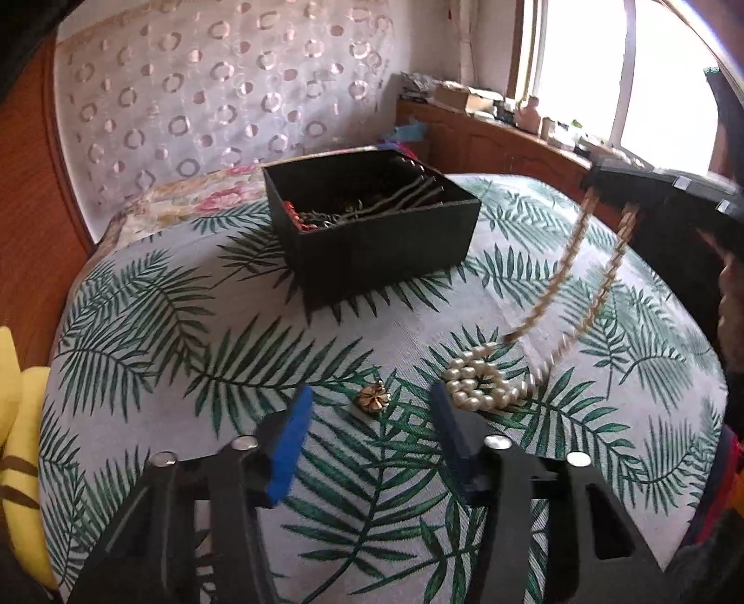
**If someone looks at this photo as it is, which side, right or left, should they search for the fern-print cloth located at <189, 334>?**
left

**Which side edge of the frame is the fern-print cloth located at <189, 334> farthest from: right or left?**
right

